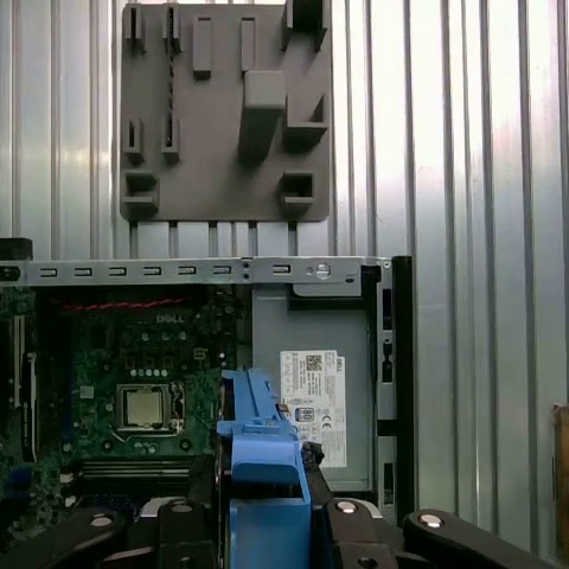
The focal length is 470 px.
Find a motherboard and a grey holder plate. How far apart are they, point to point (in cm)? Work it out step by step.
Motherboard: pixel (103, 376), depth ≈ 45.1 cm
Grey holder plate: pixel (228, 83), depth ≈ 45.8 cm
Offset across the image ≈ 31.0 cm
Depth offset = 45.8 - 45.1 = 0.7 cm
Straight-line distance = √(offset across the image² + depth offset²) = √(31.0² + 0.7²) = 31.0 cm
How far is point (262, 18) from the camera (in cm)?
46.1
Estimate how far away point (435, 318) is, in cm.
46.5
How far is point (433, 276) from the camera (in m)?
0.465
